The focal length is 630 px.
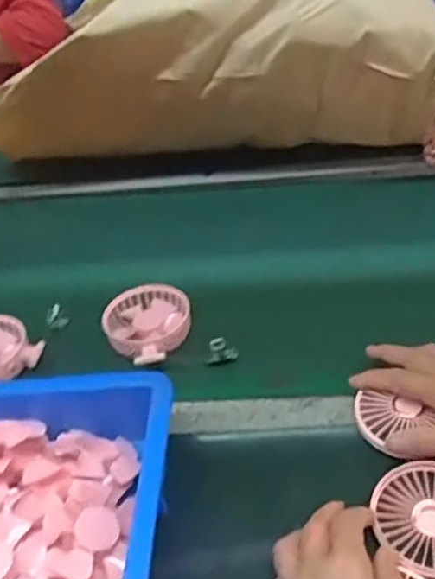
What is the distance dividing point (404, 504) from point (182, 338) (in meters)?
0.276

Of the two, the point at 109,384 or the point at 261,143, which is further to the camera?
the point at 261,143

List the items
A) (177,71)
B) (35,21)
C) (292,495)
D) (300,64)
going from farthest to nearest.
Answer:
(35,21) → (177,71) → (300,64) → (292,495)

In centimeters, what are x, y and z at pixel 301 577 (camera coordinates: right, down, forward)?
(5.4, 18.6, 41.5)

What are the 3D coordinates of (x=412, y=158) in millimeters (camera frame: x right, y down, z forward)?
(274, -184, 878)

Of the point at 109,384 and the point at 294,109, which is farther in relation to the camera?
the point at 294,109

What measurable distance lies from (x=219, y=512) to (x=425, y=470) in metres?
0.166

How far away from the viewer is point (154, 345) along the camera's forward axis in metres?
0.636

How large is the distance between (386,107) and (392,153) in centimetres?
7.0

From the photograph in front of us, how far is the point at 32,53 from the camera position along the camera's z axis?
1.167 meters

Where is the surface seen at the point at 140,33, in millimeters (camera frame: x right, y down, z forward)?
(-107, -356, 868)

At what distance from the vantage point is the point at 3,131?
3.052 ft

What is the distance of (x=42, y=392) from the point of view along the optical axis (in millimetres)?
535

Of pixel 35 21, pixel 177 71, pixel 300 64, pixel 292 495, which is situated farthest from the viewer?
pixel 35 21

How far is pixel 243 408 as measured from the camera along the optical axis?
0.574 metres

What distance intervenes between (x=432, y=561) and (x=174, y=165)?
0.660 metres

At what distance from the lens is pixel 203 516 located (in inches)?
19.86

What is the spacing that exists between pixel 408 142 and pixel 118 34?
439 millimetres

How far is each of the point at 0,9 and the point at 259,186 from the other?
0.685m

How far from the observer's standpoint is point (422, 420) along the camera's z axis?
51.5 cm

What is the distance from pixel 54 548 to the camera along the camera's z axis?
459 millimetres

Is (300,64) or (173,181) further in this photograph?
(173,181)

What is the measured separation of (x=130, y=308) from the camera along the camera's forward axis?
69.5 centimetres
